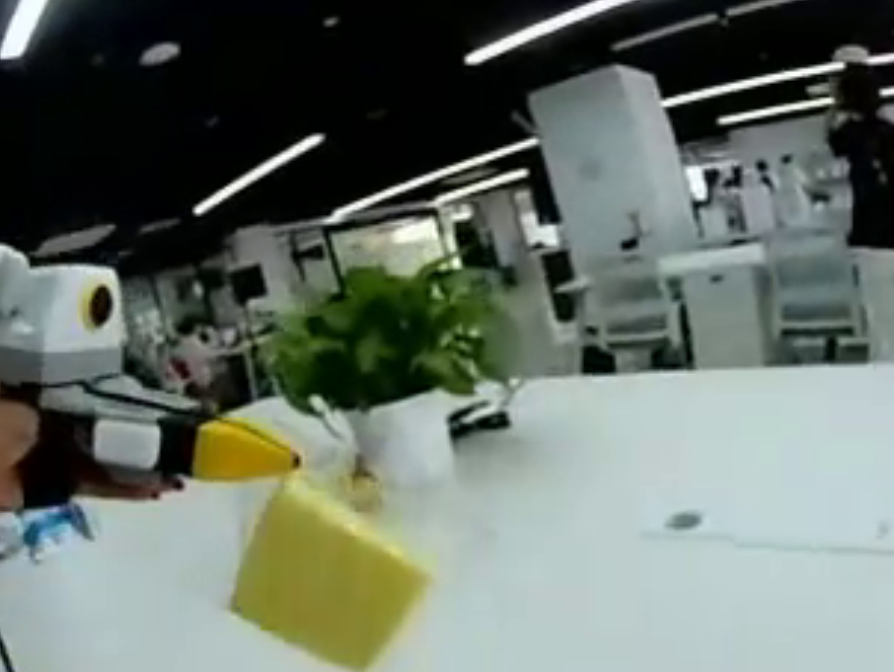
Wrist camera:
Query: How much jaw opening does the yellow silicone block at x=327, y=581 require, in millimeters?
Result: 86 millimeters
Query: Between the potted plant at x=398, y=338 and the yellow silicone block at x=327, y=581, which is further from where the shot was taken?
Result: The potted plant
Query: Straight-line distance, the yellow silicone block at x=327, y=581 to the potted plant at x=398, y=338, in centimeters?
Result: 60.0 centimeters
